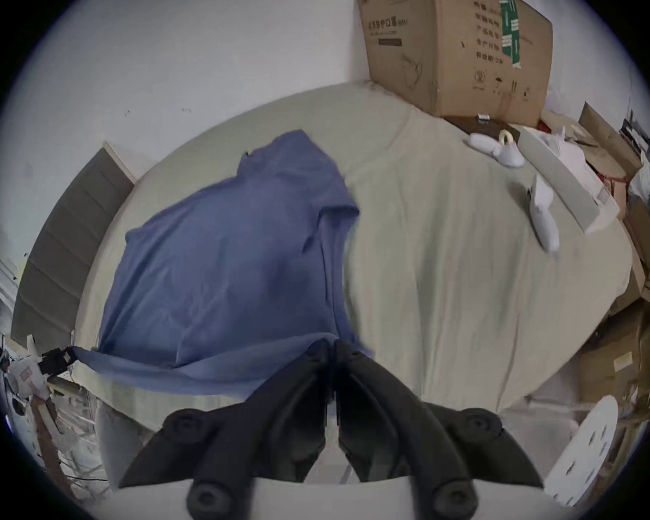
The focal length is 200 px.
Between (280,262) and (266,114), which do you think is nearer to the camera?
(280,262)

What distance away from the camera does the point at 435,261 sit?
221 millimetres

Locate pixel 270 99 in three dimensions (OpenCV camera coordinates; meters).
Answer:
(-0.274, -0.786, 0.774)

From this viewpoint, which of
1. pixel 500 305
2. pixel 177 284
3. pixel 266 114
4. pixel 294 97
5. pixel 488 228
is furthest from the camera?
pixel 294 97

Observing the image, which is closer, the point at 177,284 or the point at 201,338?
the point at 201,338

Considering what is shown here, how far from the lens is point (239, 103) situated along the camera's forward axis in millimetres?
755

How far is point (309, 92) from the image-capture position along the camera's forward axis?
72.2 centimetres

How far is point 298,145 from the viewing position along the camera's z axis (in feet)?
1.304

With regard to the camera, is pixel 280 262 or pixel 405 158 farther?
pixel 405 158

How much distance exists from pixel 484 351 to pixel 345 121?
1.852 ft

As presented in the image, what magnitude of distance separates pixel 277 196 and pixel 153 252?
13.08 inches

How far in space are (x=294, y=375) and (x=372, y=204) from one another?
0.260 m

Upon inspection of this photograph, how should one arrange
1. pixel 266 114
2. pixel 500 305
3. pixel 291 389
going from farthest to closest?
1. pixel 266 114
2. pixel 500 305
3. pixel 291 389

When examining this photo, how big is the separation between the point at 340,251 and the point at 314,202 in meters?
0.092

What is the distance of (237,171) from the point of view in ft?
1.388

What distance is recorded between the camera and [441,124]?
38.8cm

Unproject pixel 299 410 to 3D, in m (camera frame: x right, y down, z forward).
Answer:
(-0.010, 0.056, 0.063)

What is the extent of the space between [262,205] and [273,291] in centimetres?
15.9

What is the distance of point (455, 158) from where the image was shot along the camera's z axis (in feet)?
1.014

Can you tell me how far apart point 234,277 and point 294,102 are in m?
0.768

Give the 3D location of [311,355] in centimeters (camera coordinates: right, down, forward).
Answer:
(-0.7, 4.6, 9.2)

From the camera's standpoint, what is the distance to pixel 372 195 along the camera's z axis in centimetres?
29.3

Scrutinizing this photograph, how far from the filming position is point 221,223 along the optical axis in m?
0.332
